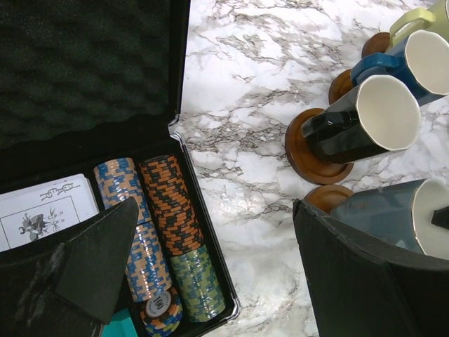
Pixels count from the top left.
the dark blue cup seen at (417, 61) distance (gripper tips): 12.3 inches
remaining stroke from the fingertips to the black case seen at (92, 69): 4.4 inches
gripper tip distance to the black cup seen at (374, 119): 8.7 inches
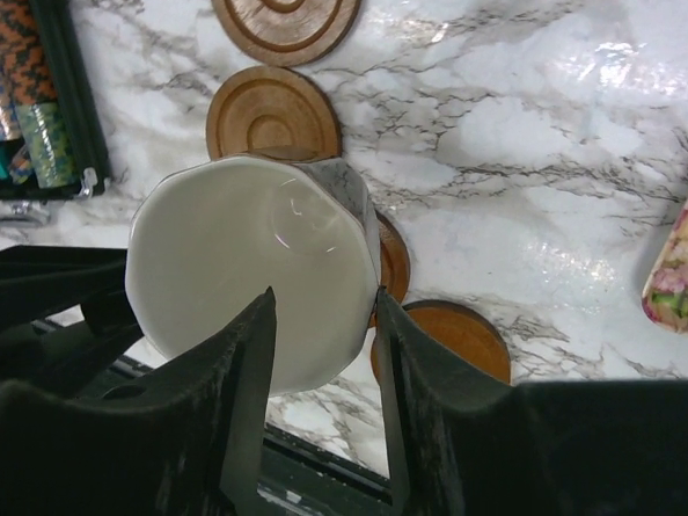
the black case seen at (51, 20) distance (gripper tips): 13.9 inches
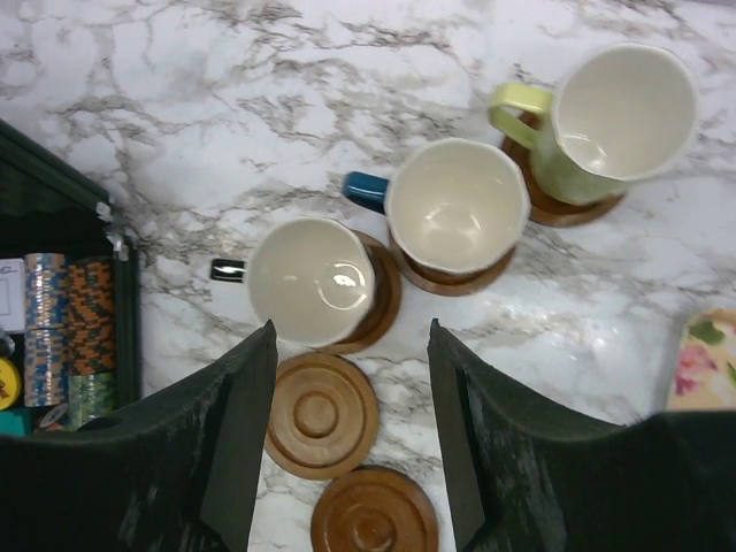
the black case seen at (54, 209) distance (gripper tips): 14.8 inches
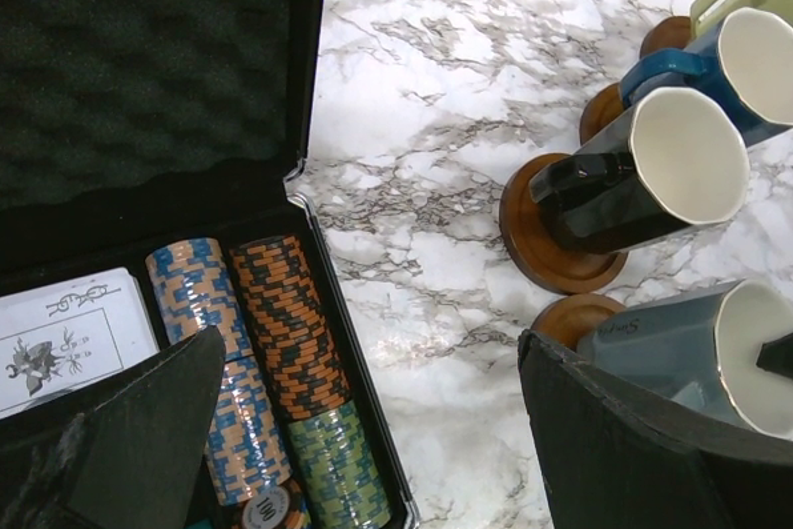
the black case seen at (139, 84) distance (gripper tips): 6.3 inches
